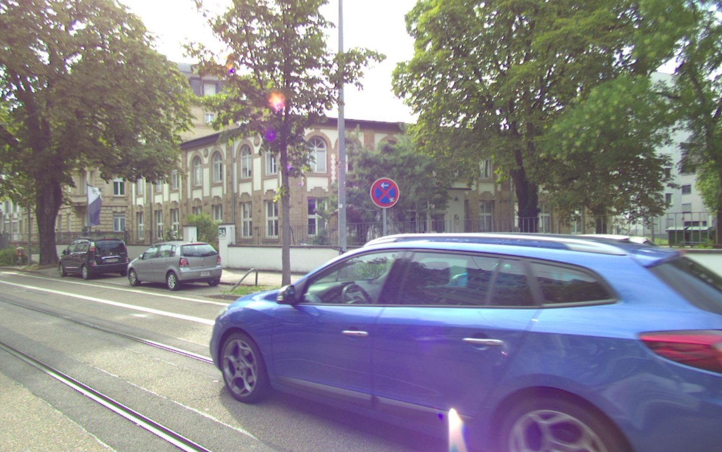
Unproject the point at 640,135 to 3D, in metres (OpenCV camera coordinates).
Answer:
(8.78, -2.77, 15.53)

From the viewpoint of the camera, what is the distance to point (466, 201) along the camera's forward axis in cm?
3127

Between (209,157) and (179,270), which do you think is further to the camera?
(209,157)

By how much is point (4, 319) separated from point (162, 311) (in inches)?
110

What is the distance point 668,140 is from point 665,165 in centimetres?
177

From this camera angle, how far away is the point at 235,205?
29.5 meters

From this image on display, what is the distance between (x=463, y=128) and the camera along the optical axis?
21.4 meters

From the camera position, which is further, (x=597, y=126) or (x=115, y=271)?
(x=115, y=271)

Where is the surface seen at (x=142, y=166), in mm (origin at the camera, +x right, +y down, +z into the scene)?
(-9785, -2599, 20384)

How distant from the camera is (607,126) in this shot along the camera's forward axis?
16138 mm

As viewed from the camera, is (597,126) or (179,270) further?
(597,126)

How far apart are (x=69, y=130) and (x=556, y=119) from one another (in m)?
22.0

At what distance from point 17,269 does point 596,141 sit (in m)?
28.5

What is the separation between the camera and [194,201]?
32.3 m

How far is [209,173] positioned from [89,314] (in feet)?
76.9

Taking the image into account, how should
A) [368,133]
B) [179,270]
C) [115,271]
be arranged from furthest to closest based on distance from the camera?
[368,133], [115,271], [179,270]

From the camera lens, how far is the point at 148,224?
3640 cm

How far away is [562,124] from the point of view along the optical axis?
16.8 meters

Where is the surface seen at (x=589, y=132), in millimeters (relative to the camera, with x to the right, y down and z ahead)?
(7631, -3071, 16442)

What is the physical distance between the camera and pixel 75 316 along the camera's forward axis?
8.77m

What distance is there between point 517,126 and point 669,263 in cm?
2318

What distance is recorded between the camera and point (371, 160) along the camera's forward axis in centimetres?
2134

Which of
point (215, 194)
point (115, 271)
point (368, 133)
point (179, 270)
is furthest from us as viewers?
point (215, 194)
